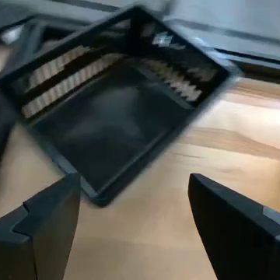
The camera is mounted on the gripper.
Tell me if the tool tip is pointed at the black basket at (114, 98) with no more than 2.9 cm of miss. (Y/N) Y.
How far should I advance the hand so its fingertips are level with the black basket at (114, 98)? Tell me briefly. To be level with the black basket at (114, 98), the gripper must still advance 14.7 cm.
